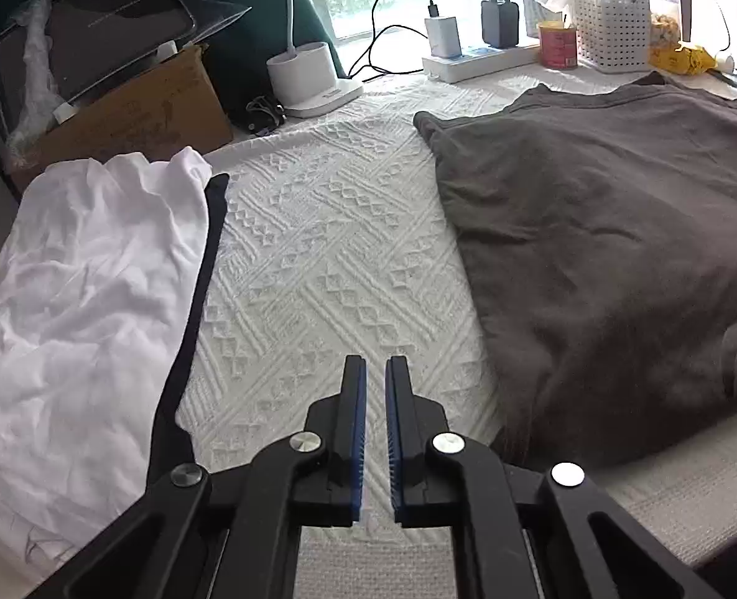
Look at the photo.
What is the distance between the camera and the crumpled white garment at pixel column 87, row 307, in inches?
8.8
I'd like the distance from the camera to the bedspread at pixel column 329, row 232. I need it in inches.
10.4
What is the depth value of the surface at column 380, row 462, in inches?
6.2
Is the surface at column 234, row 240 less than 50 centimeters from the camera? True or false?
true
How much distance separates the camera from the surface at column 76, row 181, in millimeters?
276
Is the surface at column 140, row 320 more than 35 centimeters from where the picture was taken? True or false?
false
